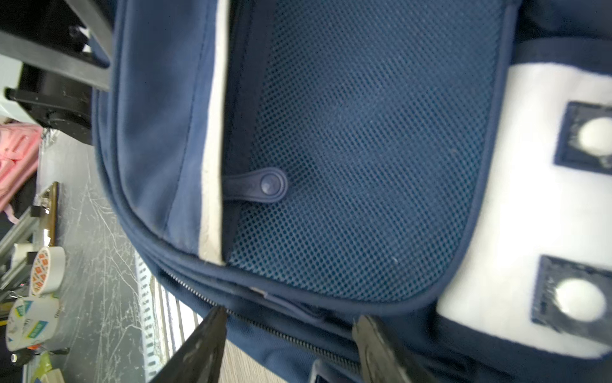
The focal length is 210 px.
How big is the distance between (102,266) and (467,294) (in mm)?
541

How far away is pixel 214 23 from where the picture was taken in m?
0.076

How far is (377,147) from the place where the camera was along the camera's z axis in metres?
0.094

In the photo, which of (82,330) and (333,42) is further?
(82,330)

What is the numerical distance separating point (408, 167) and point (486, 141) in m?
0.033

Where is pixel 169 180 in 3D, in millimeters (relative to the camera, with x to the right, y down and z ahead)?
(-52, -4, 88)

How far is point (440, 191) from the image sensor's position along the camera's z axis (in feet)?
0.302

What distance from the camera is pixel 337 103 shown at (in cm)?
9.5

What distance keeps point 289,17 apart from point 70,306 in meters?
0.637

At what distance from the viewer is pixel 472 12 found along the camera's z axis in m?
0.086

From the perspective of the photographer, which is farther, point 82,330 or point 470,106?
point 82,330

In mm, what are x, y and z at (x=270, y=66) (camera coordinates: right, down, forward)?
(-11, -52, 95)

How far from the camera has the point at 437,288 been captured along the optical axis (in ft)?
0.304

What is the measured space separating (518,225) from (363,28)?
0.098 metres

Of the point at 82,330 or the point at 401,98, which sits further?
the point at 82,330

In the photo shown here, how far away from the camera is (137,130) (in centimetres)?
8.4

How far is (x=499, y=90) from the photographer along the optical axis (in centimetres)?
9.2
